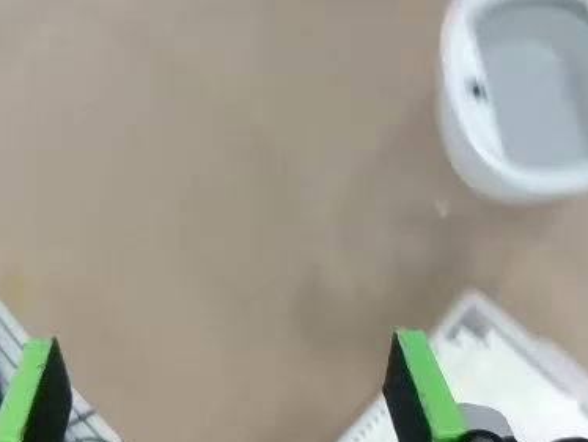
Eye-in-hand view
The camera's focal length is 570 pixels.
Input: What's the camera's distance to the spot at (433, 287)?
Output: Estimated at 45.5 cm.
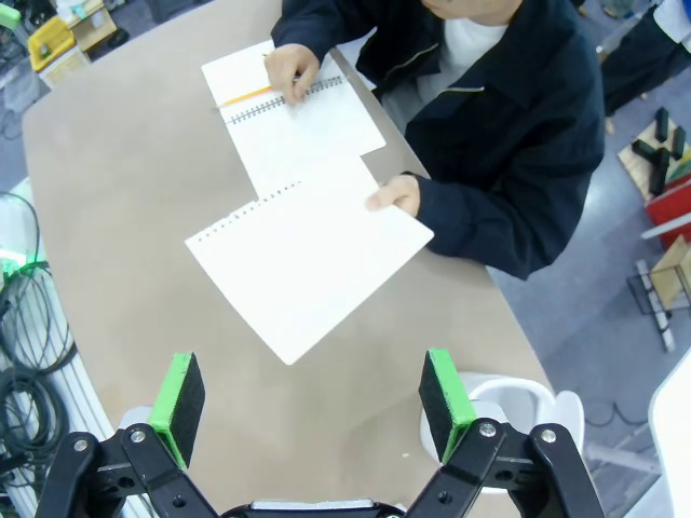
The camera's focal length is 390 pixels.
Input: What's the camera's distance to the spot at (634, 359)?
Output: Estimated at 147.3 cm.
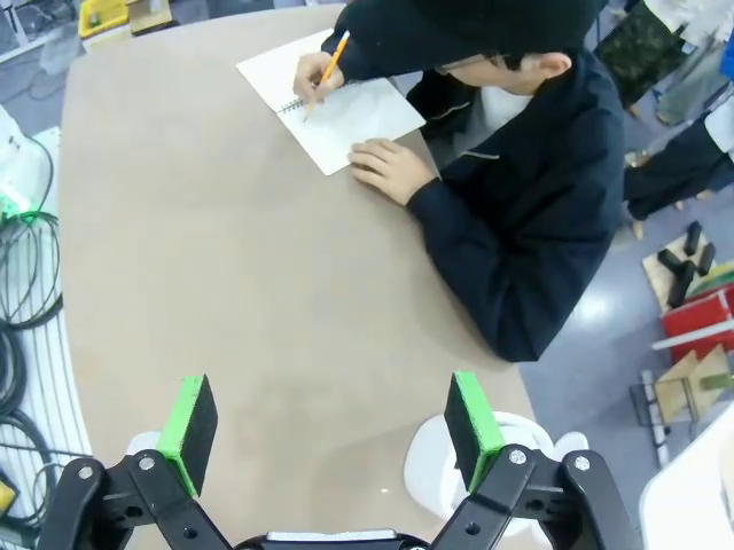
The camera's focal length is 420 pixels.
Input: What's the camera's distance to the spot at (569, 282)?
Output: Estimated at 47.9 cm.
